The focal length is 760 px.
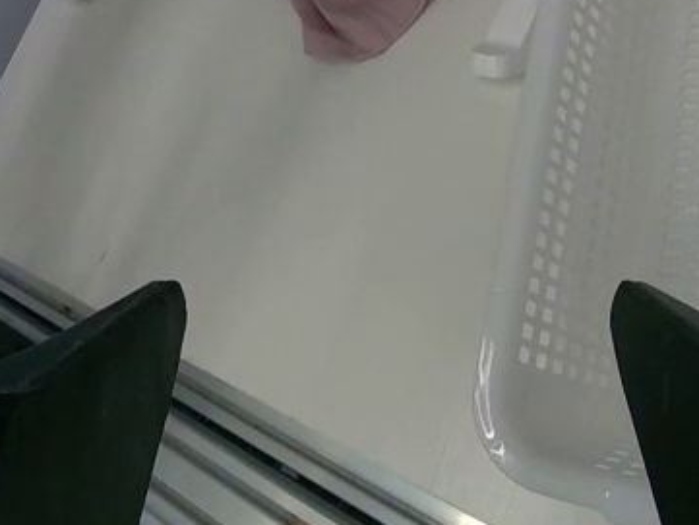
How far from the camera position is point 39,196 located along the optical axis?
71.7 cm

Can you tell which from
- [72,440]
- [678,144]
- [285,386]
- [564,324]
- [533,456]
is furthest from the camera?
[285,386]

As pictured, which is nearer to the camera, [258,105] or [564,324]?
[564,324]

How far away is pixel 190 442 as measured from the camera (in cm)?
54.0

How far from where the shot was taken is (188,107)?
2.089 feet

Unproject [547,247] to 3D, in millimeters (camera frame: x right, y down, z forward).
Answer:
(90, -7, 343)

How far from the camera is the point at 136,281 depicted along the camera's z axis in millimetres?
613

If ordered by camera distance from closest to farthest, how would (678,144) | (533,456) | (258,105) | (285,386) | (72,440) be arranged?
(72,440)
(533,456)
(678,144)
(285,386)
(258,105)

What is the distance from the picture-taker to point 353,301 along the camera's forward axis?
49.7 cm

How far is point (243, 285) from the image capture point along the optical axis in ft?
1.81

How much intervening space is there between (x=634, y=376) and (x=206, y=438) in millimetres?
437

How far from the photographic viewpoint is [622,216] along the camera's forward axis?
391 mm

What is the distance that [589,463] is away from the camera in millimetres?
298

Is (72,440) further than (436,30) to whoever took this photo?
No

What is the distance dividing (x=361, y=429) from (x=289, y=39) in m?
0.31

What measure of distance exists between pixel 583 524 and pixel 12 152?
63.4 centimetres

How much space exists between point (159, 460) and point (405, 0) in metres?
0.37

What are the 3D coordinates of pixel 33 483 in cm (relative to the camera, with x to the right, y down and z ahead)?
(-3.7, 2.6, 9.5)

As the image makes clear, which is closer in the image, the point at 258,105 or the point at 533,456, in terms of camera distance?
the point at 533,456

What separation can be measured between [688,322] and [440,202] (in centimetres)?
37.1

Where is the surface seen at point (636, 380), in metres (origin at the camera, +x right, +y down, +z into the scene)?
(0.051, 0.021, 0.133)

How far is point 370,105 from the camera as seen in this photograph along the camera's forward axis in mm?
531
